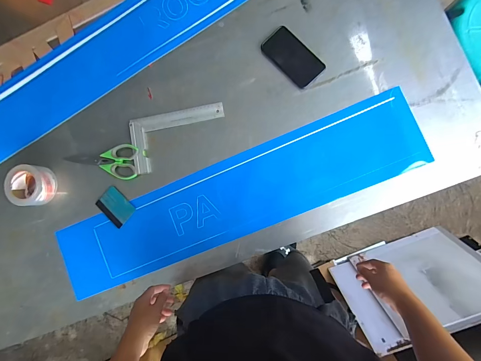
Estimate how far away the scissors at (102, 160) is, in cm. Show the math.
Edges: (64, 159), (135, 156)
True span across the line of sight ~ 19.2 cm
Span in pixels = sqrt((135 - 64)**2 + (159 - 156)**2) = 71 px
Focal length ~ 260 px
Distance = focal length * true span / span in pixels = 260 * 19.2 / 71 = 70.3 cm
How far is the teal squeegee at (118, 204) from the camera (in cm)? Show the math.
Edges: (103, 193), (128, 219)
True span across the line of sight ~ 9.9 cm
Span in pixels = sqrt((128 - 103)**2 + (219 - 193)**2) = 36 px
Distance = focal length * true span / span in pixels = 260 * 9.9 / 36 = 71.5 cm
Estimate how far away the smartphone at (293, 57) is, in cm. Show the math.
Edges: (269, 35), (314, 79)
True span across the line of sight ~ 15.9 cm
Span in pixels = sqrt((314 - 269)**2 + (79 - 35)**2) = 63 px
Distance = focal length * true span / span in pixels = 260 * 15.9 / 63 = 65.6 cm
